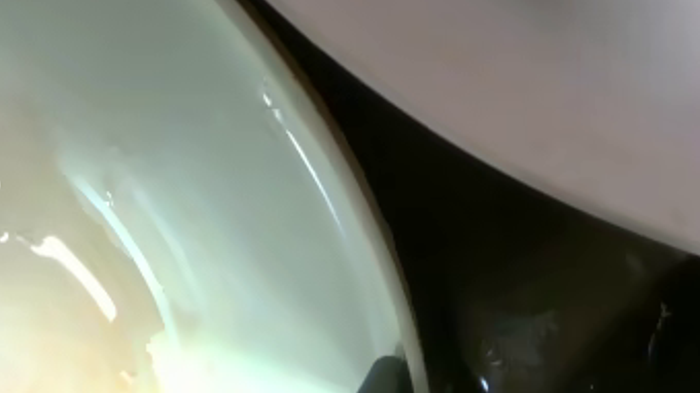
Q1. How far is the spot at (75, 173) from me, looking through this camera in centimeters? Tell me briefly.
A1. 10.8 cm.

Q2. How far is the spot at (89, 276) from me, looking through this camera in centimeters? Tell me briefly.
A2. 11.5 cm.

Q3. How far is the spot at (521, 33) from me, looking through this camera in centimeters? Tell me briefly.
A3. 6.9 cm.

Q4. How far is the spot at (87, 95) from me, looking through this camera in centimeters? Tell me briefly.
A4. 9.9 cm.

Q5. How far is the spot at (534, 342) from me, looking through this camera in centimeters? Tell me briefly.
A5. 9.6 cm.

